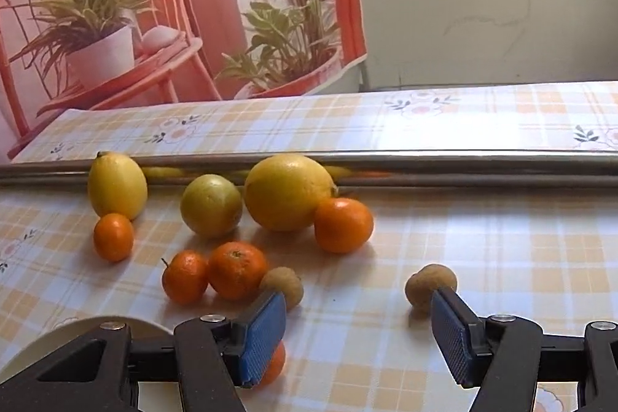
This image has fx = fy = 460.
<question>If the lemon were knocked straight sideways toward the farther of the photo's left and right edges, which edge would it head for, left or right?</question>
<answer>right</answer>
<question>If you covered the left half of this photo with your hand, would most of the lemon still be visible?</question>
<answer>no</answer>
